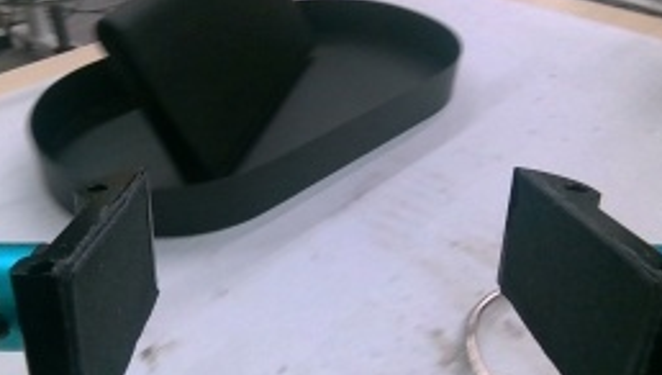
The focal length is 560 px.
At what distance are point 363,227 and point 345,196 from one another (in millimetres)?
25

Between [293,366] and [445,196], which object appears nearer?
[293,366]

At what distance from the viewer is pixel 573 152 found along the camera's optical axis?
342 mm

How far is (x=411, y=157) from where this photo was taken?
0.327 m

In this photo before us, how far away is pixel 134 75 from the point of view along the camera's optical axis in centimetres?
25.2

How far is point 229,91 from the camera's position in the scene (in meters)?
0.309

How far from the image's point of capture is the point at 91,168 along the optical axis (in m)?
0.299

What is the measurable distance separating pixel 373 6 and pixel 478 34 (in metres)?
0.101

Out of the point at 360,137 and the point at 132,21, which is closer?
the point at 132,21

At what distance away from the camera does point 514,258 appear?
12.2 centimetres

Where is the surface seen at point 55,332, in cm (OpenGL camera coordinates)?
(-3.7, -1.9, -7.1)

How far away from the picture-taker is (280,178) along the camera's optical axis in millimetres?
275

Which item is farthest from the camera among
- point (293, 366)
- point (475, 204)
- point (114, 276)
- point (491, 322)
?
point (475, 204)

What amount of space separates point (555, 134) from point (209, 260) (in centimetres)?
23.1

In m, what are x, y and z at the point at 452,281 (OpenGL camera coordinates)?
(0.053, -0.041, -0.250)

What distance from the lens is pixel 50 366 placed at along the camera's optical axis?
0.236 ft

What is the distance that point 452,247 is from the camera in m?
0.268

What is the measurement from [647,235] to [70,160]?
0.999 feet

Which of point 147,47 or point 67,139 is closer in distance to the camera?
point 147,47

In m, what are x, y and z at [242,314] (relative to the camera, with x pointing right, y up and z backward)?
(-0.037, -0.052, -0.226)

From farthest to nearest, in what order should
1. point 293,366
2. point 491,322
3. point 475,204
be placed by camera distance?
1. point 475,204
2. point 491,322
3. point 293,366

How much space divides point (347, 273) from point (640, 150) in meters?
0.211

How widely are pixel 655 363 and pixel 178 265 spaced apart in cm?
20.2
